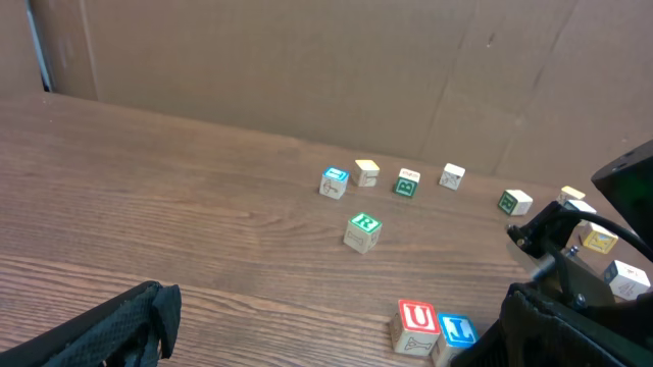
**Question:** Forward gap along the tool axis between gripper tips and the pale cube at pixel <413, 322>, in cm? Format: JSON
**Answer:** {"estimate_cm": 12.0}

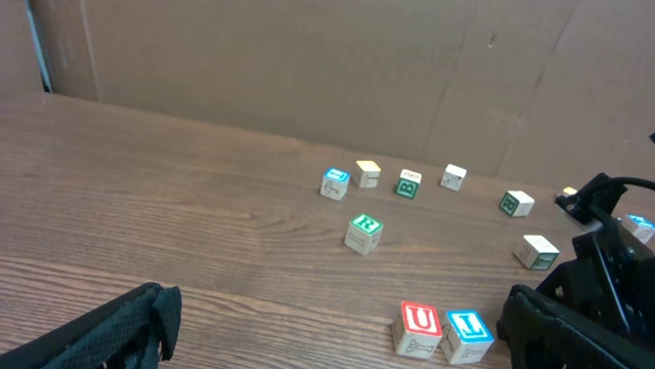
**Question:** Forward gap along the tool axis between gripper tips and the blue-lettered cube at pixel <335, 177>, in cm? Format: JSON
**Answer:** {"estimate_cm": 33.8}

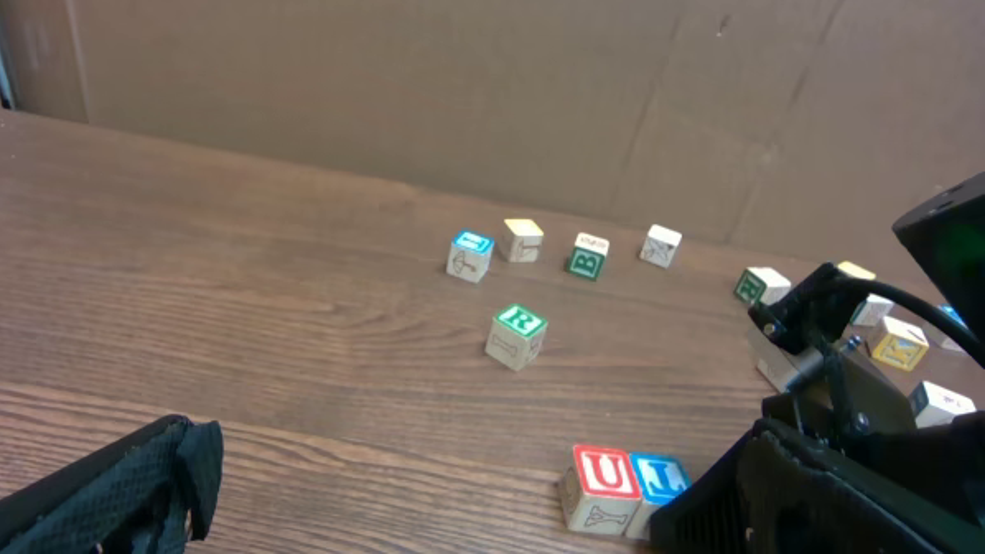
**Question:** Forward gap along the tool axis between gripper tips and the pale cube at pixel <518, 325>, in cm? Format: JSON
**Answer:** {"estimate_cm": 23.9}

